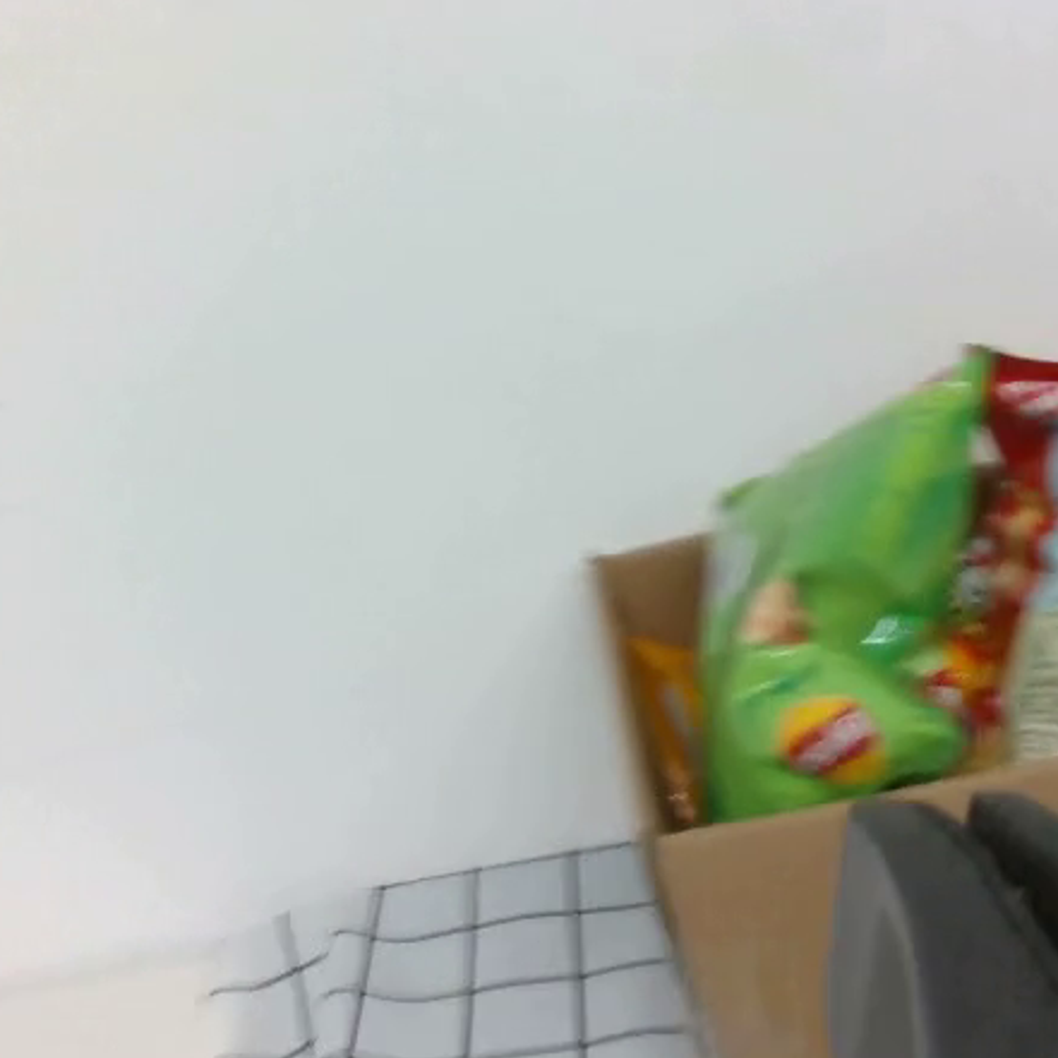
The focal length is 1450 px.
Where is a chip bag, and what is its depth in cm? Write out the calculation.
Pixel: (836, 550)
Edge pixels: (709, 578), (948, 592)
Apparent span = √((948 − 709)² + (592 − 578)²) = 239 px
Real span ≈ 8.5 cm
Distance = focal length × real span ÷ apparent span = 1450 × 8.5 ÷ 239 = 51.6 cm
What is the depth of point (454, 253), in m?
0.596
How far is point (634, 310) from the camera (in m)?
0.601
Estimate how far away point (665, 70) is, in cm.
56.4
